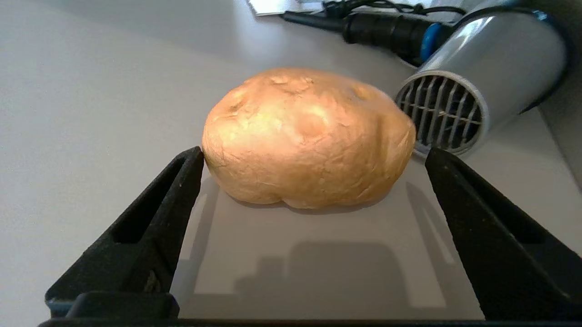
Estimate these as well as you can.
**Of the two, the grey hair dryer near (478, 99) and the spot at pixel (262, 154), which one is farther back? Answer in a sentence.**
Of the two, the grey hair dryer near (478, 99) and the spot at pixel (262, 154), the farther is the grey hair dryer near (478, 99).

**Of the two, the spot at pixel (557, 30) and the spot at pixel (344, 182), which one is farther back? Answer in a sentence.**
Of the two, the spot at pixel (557, 30) and the spot at pixel (344, 182), the farther is the spot at pixel (557, 30).

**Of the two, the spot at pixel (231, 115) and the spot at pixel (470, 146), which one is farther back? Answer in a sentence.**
Of the two, the spot at pixel (231, 115) and the spot at pixel (470, 146), the farther is the spot at pixel (470, 146).

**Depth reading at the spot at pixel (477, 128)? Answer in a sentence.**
The distance between the lens and the spot at pixel (477, 128) is 17 centimetres.

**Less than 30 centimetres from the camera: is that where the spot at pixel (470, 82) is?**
yes

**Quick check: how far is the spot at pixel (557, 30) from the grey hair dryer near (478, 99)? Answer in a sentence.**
The direct distance between the spot at pixel (557, 30) and the grey hair dryer near (478, 99) works out to 11 centimetres.

